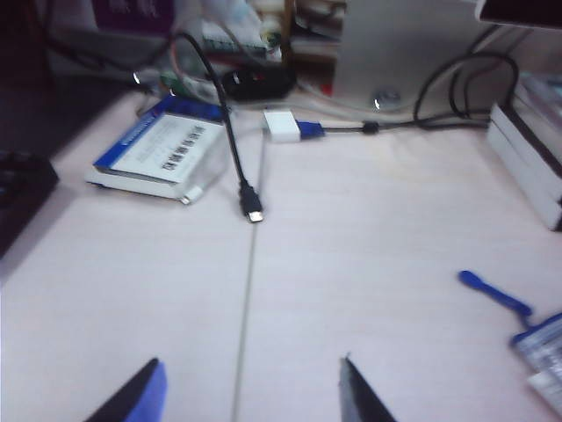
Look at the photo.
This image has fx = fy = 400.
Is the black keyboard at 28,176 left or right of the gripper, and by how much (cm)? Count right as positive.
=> -23.0
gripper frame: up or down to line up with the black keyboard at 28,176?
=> down
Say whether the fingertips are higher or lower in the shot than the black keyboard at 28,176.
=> lower
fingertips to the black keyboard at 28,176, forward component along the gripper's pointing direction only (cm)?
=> 26.8
